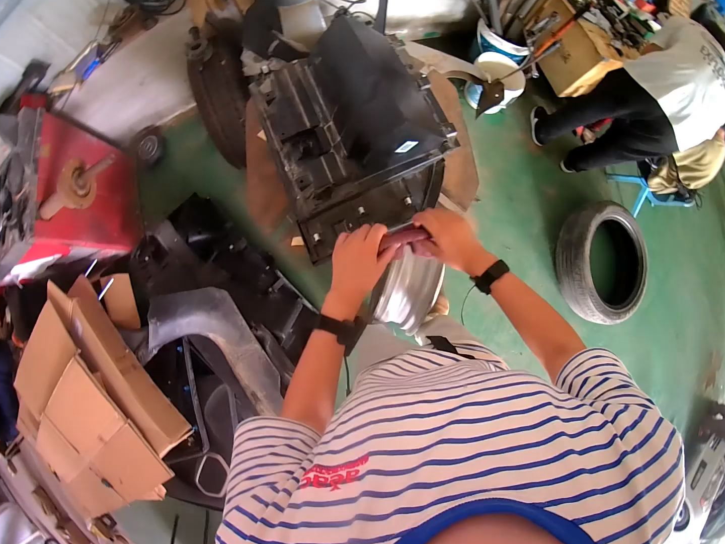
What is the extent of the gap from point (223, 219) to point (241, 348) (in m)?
0.605

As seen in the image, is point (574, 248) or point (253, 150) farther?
point (574, 248)

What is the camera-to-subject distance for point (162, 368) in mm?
1100

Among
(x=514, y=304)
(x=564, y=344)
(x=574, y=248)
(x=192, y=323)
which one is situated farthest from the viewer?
(x=574, y=248)

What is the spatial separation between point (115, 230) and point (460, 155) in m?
1.442

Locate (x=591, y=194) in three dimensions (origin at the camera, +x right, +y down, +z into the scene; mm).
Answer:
(1299, -462, 1370)

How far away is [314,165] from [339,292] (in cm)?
26.0

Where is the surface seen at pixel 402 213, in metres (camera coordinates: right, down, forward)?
(0.083, -0.122, 0.634)

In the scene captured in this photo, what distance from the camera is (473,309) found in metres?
1.481

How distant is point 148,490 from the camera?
0.777 metres

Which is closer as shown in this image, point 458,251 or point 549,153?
point 458,251

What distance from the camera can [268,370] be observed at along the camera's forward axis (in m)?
1.033

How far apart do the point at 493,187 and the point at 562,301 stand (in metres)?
0.678

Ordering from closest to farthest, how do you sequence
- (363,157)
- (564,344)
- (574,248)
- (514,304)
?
(564,344) → (514,304) → (363,157) → (574,248)

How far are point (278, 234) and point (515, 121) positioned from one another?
1392mm

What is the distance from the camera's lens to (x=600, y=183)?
1.389 metres

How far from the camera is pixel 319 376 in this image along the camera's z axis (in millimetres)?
421

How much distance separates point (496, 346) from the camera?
1391 millimetres

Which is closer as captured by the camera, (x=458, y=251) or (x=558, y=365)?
(x=558, y=365)

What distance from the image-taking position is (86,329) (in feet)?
2.513

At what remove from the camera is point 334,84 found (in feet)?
1.637

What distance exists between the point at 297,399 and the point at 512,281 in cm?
36.1

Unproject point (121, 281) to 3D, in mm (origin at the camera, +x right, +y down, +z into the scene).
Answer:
(-1099, 23, 1097)
